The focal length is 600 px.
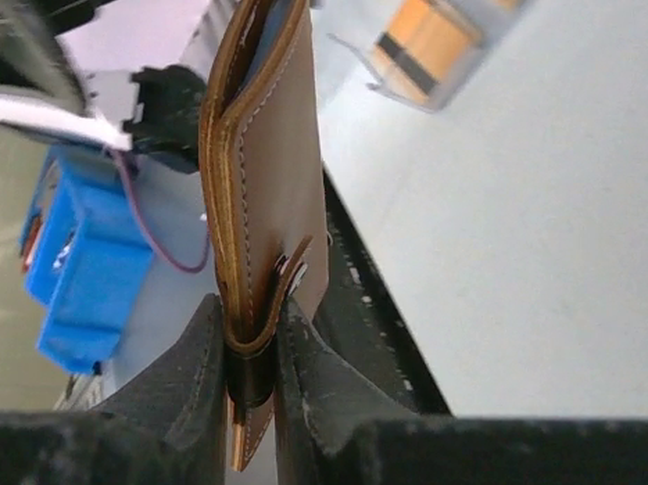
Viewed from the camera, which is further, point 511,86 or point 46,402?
point 46,402

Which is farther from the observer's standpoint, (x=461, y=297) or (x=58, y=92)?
(x=461, y=297)

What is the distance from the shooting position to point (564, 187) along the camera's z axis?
1.199 ft

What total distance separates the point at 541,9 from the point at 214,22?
0.513 meters

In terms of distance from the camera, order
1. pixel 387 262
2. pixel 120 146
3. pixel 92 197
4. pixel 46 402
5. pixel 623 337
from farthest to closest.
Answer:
pixel 46 402 → pixel 92 197 → pixel 120 146 → pixel 387 262 → pixel 623 337

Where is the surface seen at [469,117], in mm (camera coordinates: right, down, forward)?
(100, -88, 428)

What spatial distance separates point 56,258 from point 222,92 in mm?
850

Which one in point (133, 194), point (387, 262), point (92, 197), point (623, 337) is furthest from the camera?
point (133, 194)

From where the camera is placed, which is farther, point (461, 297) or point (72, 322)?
point (72, 322)

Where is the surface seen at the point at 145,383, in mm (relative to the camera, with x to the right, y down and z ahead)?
(-26, 21, 85)

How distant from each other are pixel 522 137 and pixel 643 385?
16.1cm

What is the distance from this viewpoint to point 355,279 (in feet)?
1.591

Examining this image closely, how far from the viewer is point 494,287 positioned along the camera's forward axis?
1.272ft

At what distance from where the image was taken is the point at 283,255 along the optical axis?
5.31 inches

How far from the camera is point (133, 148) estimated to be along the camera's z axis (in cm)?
53.0

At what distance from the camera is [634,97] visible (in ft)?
1.126

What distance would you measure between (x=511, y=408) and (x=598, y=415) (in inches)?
1.96

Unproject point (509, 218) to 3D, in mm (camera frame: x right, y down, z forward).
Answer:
(115, -15, 389)

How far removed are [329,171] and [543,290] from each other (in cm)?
23.5

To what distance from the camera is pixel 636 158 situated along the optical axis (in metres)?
0.336

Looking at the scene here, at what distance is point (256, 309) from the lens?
0.388 ft

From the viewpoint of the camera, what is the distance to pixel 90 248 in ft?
2.426

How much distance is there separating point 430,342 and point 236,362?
339 millimetres
